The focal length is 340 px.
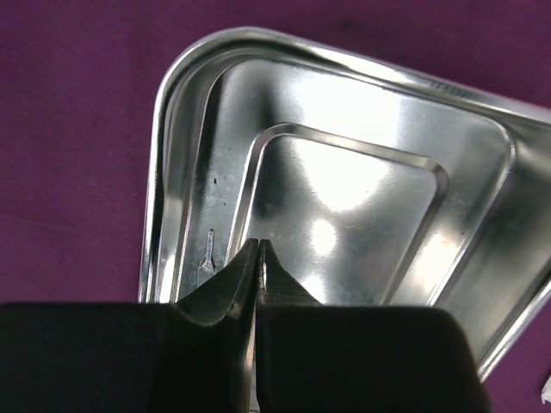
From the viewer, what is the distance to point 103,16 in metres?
0.128

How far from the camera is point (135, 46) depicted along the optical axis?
13.2cm

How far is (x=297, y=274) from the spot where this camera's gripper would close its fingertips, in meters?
0.033

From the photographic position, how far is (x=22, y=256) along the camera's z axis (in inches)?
6.85

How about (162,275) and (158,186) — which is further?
(162,275)

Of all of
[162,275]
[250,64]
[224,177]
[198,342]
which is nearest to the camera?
[198,342]

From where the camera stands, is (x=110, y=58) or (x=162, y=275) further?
(x=162, y=275)

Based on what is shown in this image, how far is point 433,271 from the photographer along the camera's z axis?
0.553 feet

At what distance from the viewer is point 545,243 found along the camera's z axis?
0.468 ft

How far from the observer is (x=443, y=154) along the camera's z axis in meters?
0.142

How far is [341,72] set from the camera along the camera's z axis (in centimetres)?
12.5

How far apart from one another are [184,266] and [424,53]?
5.80 inches

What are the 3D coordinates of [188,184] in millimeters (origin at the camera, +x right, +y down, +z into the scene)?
(-38, -9, 150)

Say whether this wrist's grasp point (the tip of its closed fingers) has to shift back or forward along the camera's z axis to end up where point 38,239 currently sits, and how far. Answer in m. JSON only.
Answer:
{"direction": "forward", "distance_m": 0.021}

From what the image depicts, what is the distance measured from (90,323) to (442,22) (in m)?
0.152

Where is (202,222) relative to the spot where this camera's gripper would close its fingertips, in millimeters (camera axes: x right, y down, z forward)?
(-27, -11, 12)

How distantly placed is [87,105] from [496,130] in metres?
0.173

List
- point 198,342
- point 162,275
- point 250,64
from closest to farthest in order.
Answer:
point 198,342 < point 250,64 < point 162,275

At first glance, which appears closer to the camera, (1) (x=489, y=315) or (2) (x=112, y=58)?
(2) (x=112, y=58)

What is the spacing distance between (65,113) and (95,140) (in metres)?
0.016

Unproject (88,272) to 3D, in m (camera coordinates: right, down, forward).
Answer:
(-0.099, 0.036, 0.178)

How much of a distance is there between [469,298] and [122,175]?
180mm

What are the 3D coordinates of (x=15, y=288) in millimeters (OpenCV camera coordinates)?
(-142, 47, 183)

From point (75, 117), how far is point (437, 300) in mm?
198

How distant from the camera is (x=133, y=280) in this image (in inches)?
7.13

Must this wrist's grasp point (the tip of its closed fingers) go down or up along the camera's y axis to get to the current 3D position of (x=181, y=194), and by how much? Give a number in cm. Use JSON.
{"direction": "up", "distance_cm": 2.4}

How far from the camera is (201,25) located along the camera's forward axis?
129mm
